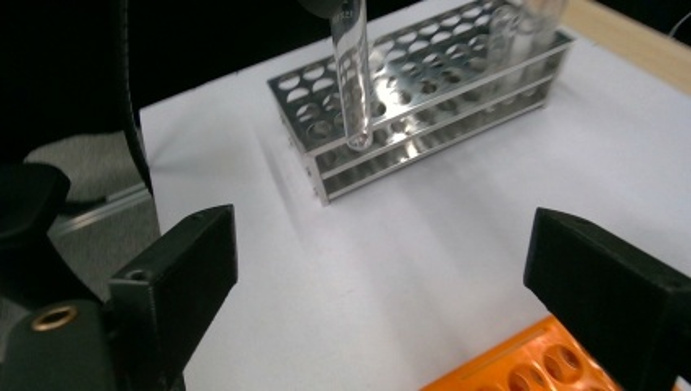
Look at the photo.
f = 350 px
> So how far away from us is point (124, 323) in this picture, in cm?
6.0 centimetres or so.
> How far away does the steel rack at pixel (440, 105) sit from the point where this was shot, in cm?
Around 30.3 centimetres.
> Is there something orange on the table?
Yes, there is.
> how far away is point (98, 274) from the camera in this shot
Report lengths in cm.
Close to 111.8 centimetres.
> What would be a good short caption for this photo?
Test tube over a metal rack
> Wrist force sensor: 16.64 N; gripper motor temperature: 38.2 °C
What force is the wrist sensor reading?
16.64 N
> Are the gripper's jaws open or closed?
The gripper's jaws are open.
